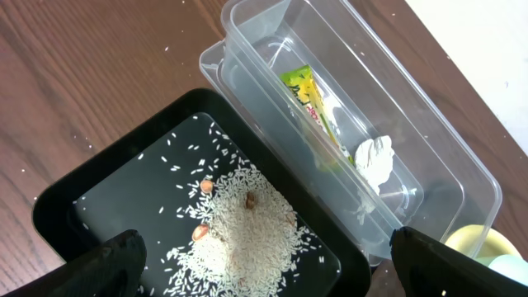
[request] With respect to the gripper, is the black tray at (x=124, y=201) located on the left or on the right?
(A) right (B) left
[reply] B
[request] Determine if the end effector, advanced 0.2 meters along its pointing direction, would still be short of the black tray.
(A) Yes (B) No
[reply] B
